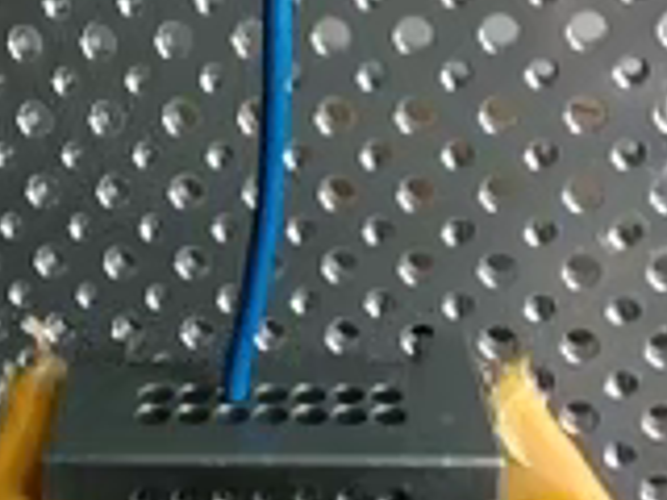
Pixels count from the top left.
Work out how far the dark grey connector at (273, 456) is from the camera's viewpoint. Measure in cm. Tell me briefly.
Roughly 10.8 cm.
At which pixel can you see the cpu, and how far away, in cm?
No cpu in view, so I can't say.
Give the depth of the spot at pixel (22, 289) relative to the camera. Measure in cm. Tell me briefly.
34.6 cm, roughly.
